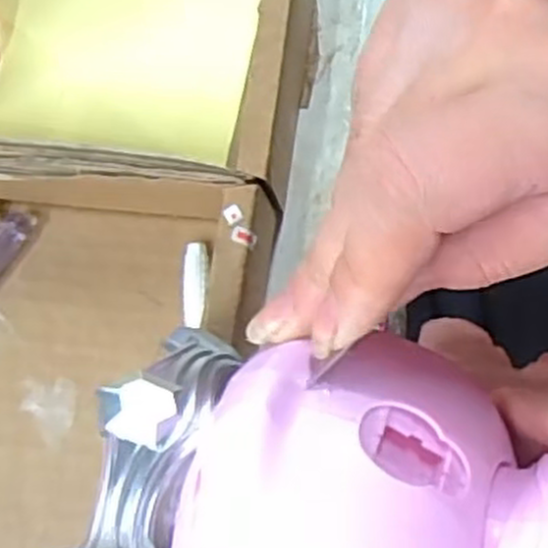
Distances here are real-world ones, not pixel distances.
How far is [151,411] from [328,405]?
49mm

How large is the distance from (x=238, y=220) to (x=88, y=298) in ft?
0.29

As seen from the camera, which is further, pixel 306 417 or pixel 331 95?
pixel 331 95

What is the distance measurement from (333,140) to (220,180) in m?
0.07

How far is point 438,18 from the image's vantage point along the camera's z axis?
0.16 meters

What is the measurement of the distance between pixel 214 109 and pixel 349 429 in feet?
0.65

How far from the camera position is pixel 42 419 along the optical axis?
32.2 centimetres

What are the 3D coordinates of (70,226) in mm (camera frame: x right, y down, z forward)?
(-81, -21, 332)

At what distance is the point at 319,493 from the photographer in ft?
0.55

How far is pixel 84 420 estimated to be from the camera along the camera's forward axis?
319 millimetres

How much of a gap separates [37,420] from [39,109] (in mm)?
124

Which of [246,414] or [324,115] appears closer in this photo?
[246,414]

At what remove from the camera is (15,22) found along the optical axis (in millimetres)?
343

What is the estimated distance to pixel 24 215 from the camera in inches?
13.12

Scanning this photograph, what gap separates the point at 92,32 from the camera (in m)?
0.34

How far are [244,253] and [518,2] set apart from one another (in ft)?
0.48

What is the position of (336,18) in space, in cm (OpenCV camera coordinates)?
(2.7, -11.4, 33.7)

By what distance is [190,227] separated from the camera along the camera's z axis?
0.33m

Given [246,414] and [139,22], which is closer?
[246,414]

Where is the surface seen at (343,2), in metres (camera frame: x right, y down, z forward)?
(0.030, -0.121, 0.337)

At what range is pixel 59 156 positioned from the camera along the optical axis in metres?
0.28
